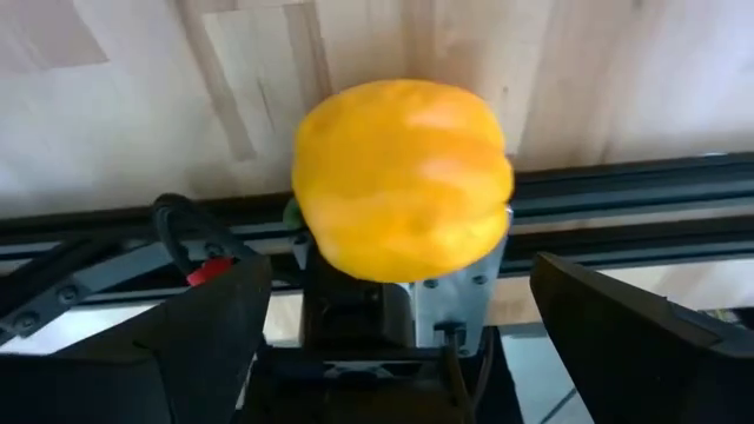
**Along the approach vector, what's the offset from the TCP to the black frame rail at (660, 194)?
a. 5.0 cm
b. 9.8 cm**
b.

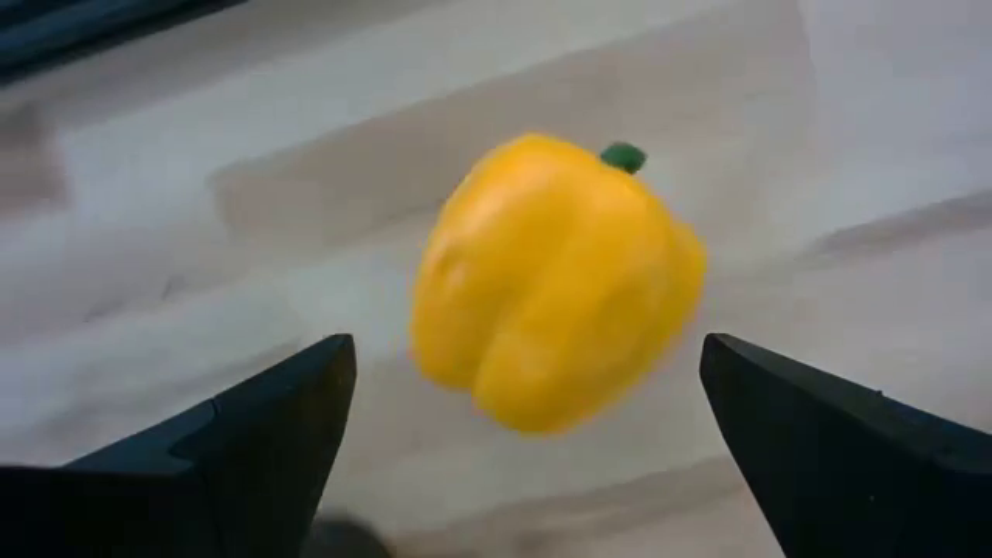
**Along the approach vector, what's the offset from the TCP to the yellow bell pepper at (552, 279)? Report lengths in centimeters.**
1.0 cm.

